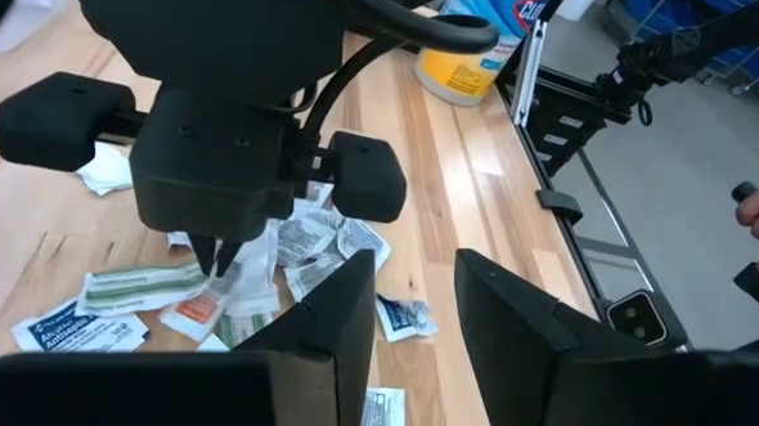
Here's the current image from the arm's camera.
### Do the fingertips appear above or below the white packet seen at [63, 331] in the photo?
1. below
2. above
2

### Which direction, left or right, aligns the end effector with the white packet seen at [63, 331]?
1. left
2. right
1

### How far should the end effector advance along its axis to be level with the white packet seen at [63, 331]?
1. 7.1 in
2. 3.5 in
2

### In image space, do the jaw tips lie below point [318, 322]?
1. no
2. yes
1

